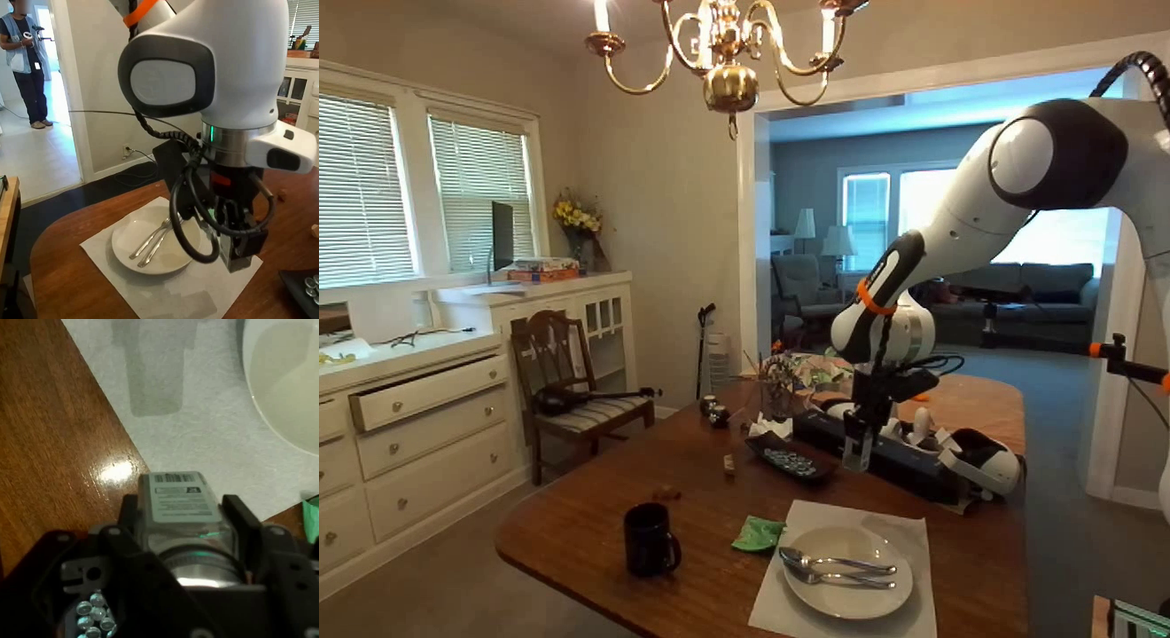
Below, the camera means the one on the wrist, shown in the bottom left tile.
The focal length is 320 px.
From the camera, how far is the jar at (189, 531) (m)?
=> About 0.14 m
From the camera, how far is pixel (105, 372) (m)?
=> About 0.28 m
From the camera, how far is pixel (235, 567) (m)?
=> About 0.13 m
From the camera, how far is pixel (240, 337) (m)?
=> About 0.29 m
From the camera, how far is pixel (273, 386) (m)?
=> About 0.29 m
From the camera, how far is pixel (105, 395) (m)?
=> About 0.29 m
